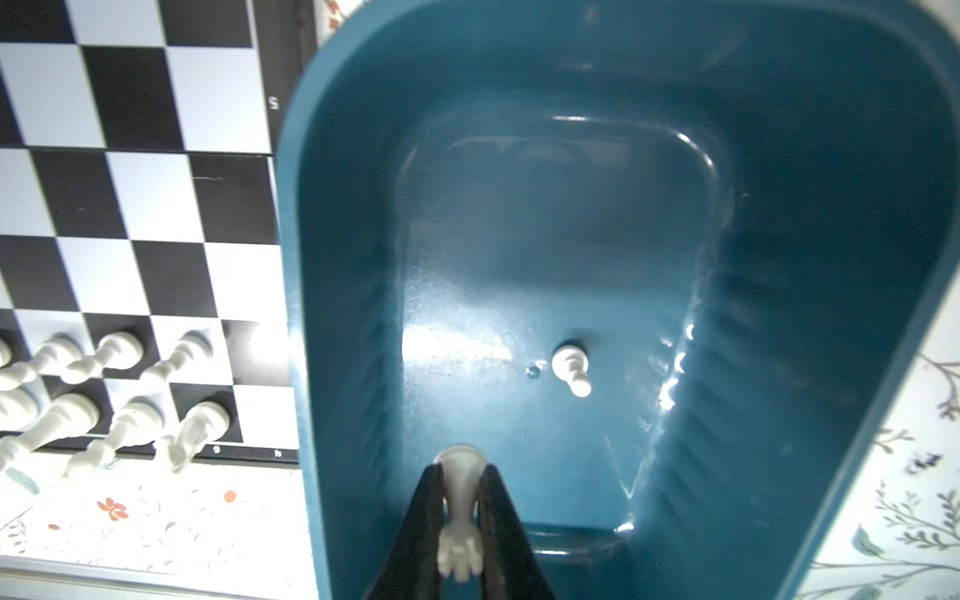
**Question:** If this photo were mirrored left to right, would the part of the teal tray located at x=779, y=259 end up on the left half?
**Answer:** Yes.

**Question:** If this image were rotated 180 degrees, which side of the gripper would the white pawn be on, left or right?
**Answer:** Left.

